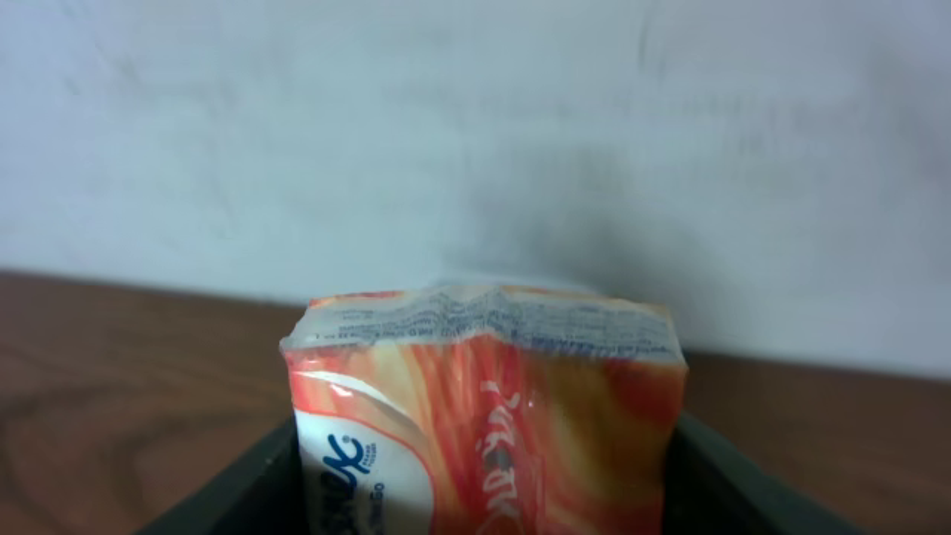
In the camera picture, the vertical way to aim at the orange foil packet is up.
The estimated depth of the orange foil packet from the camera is 7.1 cm.
